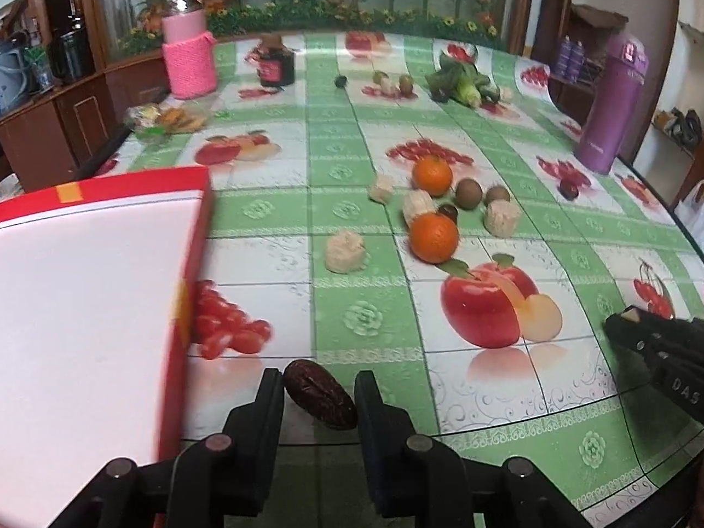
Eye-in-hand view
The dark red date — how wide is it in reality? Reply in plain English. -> The estimated width of the dark red date is 18 millimeters.
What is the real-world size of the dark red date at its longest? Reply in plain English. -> Physically, the dark red date is about 38 millimeters in length.
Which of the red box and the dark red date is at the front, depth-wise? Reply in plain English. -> Of the red box and the dark red date, the one in front from the camera's view is the dark red date.
